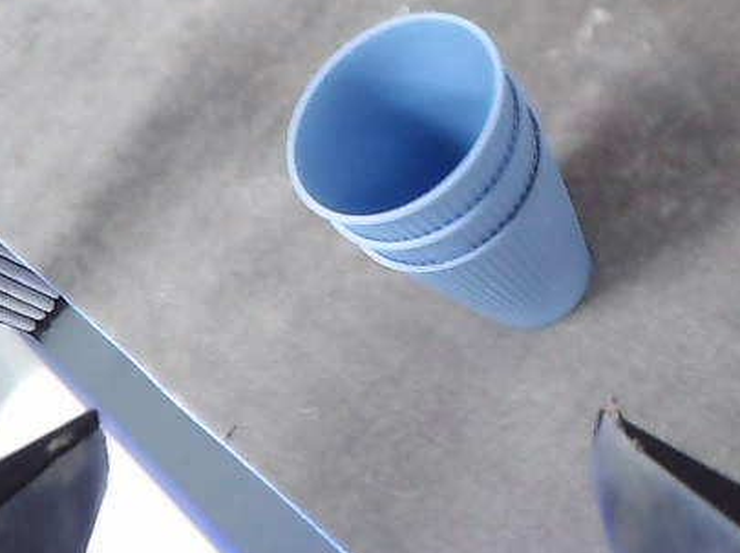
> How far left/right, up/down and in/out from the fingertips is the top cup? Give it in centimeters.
right by 2.0 / up by 0.6 / forward by 21.6
